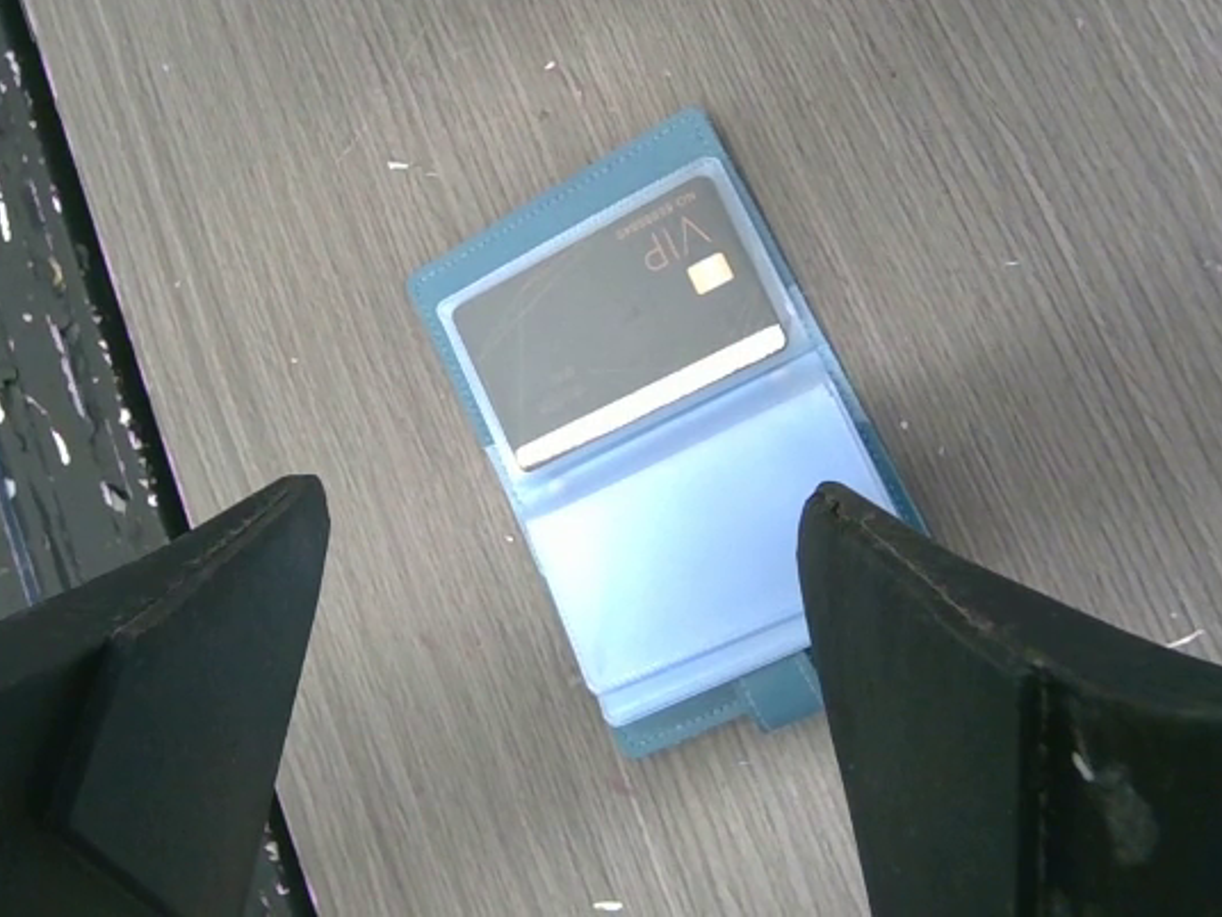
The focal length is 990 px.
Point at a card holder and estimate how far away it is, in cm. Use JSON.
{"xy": [648, 382], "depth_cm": 27.7}
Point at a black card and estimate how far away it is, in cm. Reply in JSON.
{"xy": [637, 318], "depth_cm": 27.9}
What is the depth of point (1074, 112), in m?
0.258
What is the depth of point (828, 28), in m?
0.277
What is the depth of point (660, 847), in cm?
28.4
